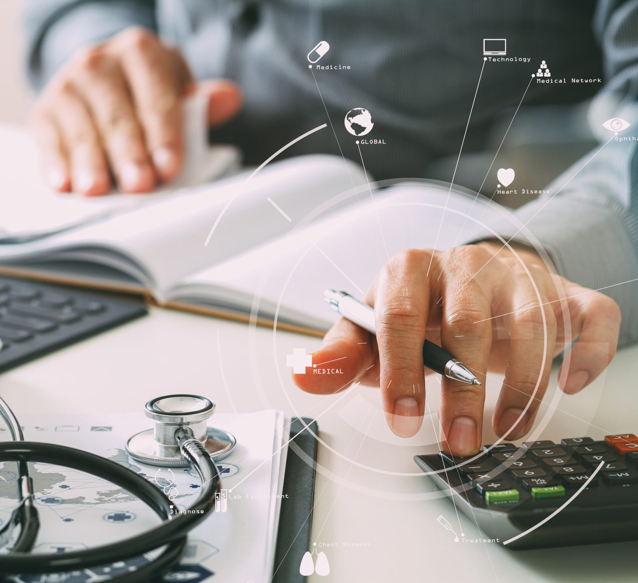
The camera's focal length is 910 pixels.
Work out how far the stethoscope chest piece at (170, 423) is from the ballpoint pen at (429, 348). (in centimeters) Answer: About 12.0 cm.
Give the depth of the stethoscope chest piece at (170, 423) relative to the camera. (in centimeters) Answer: About 40.4 cm.
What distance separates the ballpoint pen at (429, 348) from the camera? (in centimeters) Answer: About 41.0 cm.
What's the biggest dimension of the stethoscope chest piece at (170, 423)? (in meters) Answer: About 0.048 m.
